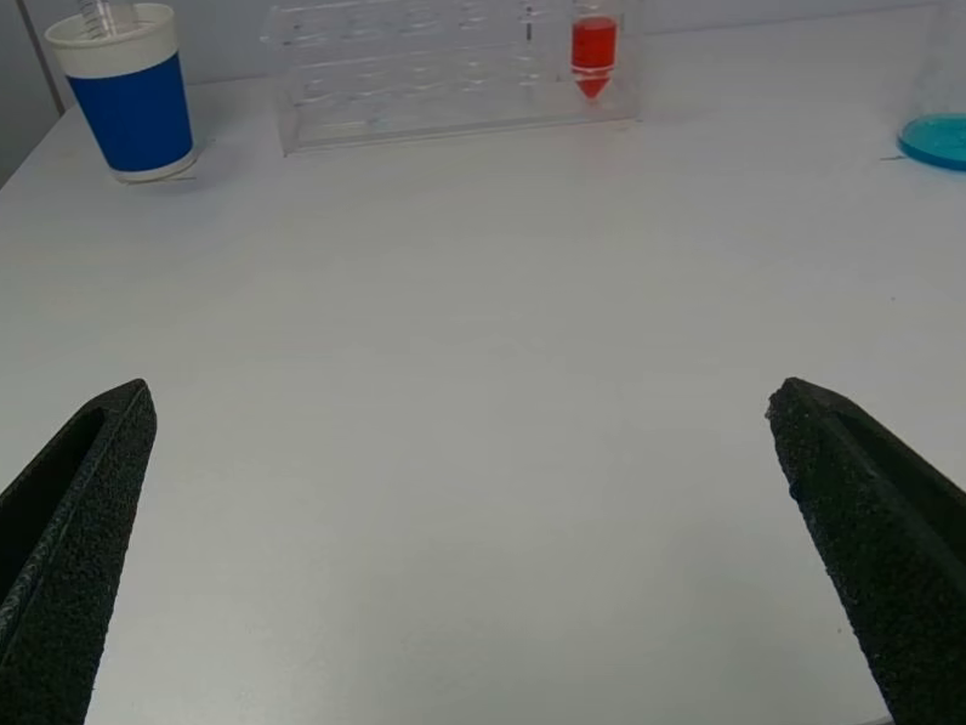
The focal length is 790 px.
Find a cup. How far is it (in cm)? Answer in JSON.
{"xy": [121, 69], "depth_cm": 47.1}
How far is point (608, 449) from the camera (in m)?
0.30
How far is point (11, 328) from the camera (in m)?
0.41
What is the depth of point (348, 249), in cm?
43.0
